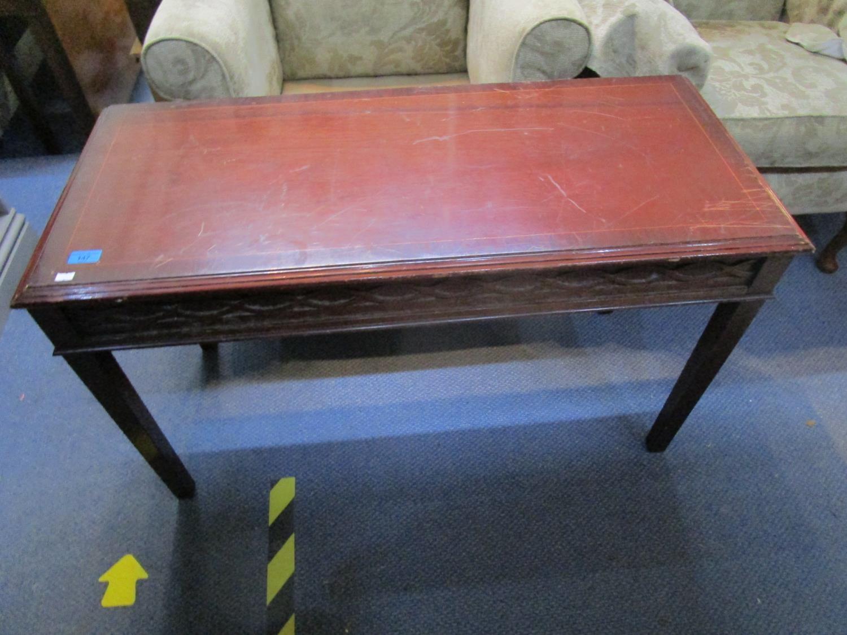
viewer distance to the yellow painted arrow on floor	1.46 m
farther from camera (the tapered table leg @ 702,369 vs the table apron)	The tapered table leg
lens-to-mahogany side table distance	1.22 m
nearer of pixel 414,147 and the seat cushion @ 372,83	Pixel 414,147
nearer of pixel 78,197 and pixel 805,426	Pixel 78,197
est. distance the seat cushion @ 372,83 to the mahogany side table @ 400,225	0.83 m
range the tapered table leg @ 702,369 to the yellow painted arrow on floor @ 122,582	1.19 m
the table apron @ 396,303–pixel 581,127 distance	0.50 m
